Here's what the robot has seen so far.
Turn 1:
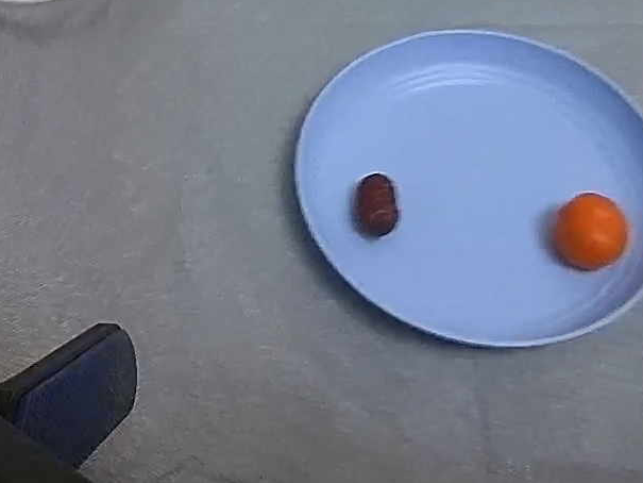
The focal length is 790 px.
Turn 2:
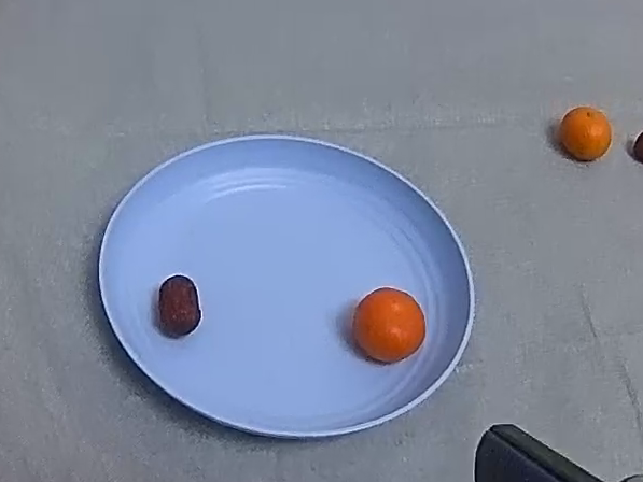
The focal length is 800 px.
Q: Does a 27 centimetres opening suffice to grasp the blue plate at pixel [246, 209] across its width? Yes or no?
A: yes
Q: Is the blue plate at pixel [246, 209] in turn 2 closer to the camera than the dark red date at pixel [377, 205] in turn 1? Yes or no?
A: no
